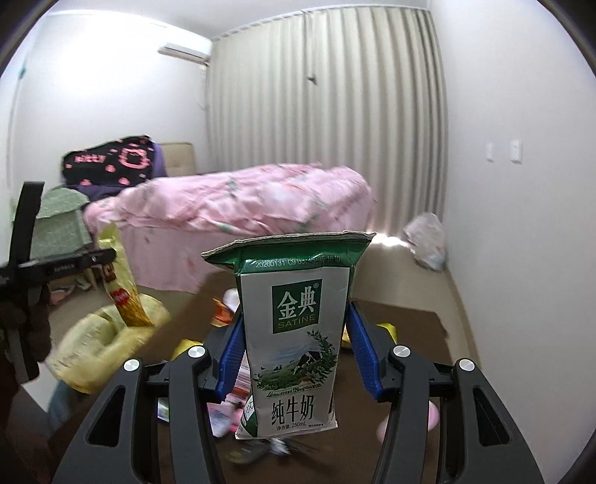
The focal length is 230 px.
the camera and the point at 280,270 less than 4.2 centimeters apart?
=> No.
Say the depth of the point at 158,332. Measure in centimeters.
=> Approx. 34.5 centimeters.
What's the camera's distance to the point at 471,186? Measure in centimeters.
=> Approx. 114.4 centimeters.
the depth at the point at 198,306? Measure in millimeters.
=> Approx. 432 millimeters.
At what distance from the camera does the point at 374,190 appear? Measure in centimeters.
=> Approx. 214.6 centimeters.
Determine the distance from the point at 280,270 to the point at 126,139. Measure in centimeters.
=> Approx. 243.9 centimeters.
